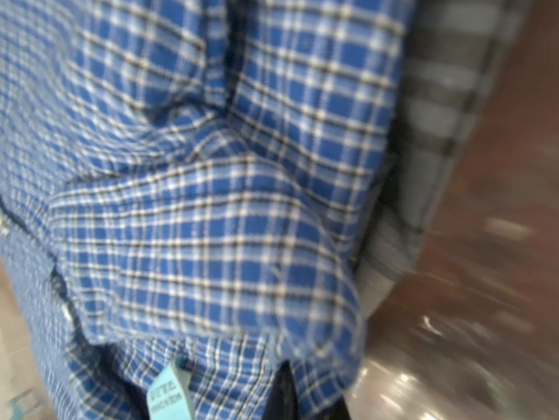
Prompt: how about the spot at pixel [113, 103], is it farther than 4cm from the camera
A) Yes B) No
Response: A) Yes

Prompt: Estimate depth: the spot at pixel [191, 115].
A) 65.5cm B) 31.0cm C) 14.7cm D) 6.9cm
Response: D) 6.9cm

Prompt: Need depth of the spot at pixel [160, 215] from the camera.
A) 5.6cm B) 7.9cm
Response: B) 7.9cm

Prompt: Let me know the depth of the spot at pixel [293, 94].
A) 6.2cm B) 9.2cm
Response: A) 6.2cm

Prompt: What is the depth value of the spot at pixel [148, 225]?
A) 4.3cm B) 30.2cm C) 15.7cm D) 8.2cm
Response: D) 8.2cm

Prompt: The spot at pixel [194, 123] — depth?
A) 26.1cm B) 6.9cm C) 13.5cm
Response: B) 6.9cm

